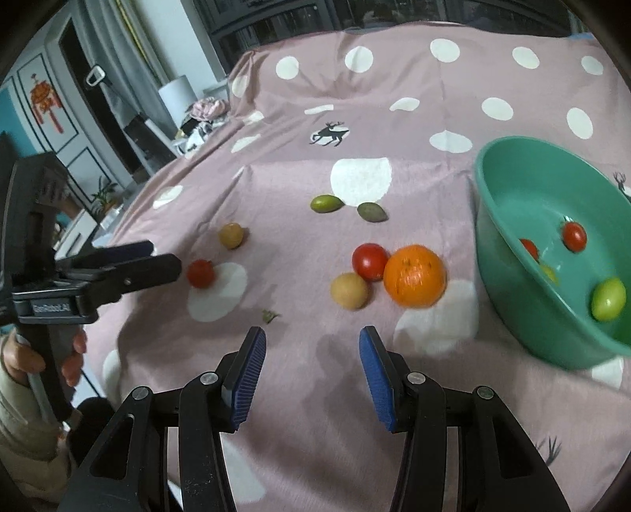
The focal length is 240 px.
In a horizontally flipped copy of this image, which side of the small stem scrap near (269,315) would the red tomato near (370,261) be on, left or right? left
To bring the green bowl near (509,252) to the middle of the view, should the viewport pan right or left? right
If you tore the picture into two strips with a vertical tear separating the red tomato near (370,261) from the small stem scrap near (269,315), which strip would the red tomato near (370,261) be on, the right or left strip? right
